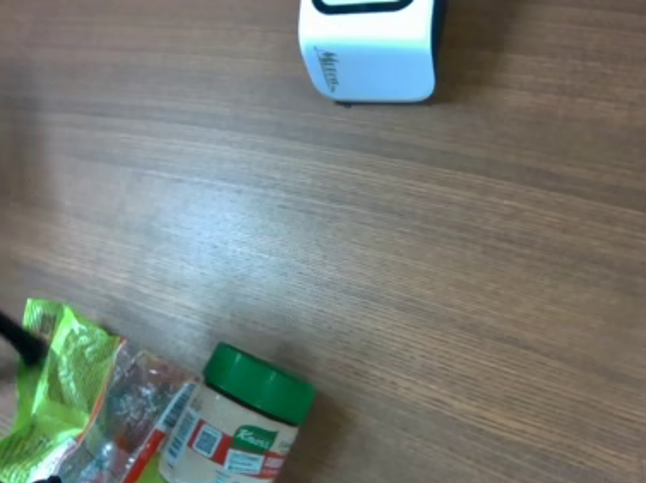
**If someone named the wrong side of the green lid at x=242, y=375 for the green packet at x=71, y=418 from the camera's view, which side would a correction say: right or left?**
Left

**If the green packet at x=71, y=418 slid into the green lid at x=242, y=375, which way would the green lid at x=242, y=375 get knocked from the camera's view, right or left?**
Right

